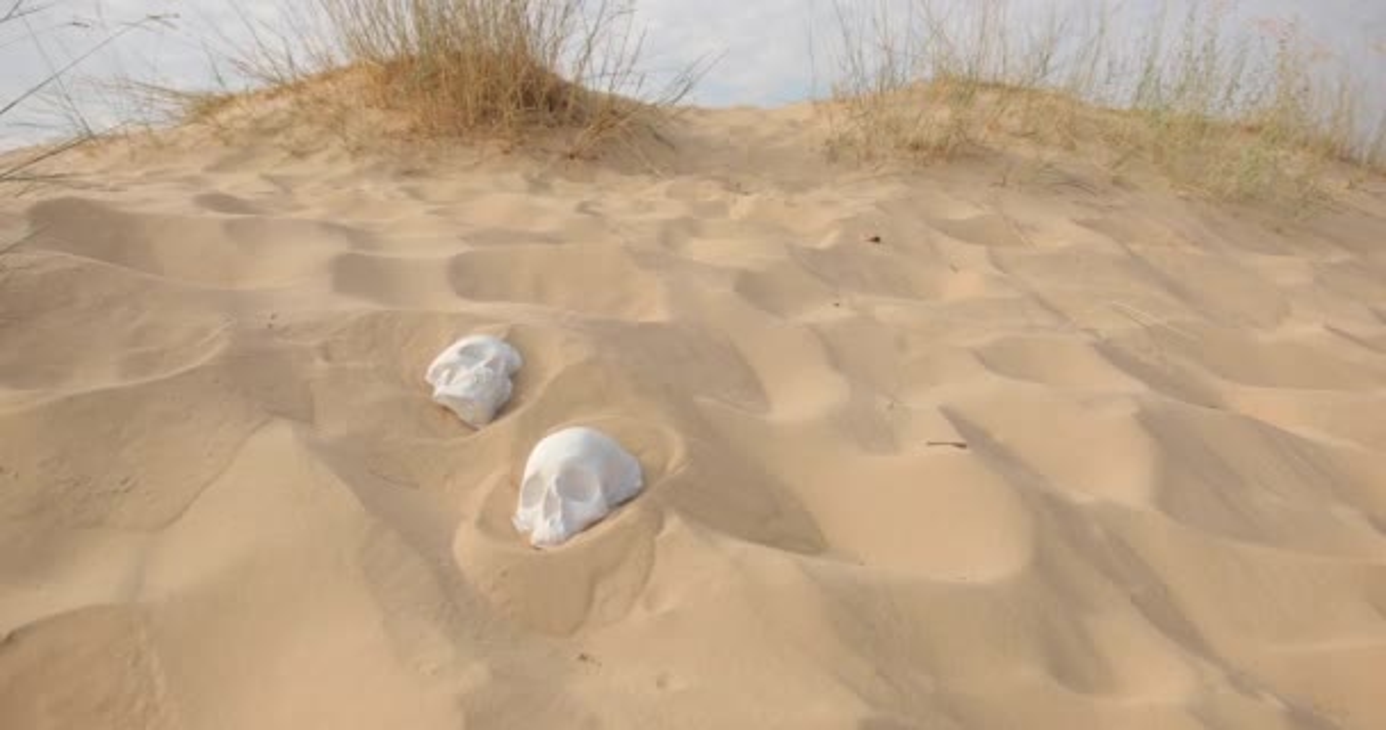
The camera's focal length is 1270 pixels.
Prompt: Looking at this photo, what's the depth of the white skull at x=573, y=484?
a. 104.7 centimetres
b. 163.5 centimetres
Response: b.

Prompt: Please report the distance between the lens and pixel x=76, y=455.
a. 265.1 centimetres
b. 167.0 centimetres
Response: b.

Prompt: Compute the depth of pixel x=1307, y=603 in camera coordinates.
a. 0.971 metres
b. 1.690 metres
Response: b.

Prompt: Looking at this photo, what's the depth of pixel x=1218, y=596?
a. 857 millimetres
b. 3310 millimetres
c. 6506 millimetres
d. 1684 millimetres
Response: d.

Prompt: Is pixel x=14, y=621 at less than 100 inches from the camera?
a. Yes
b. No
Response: a.

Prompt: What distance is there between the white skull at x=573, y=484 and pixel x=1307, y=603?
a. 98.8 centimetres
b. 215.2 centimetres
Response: a.

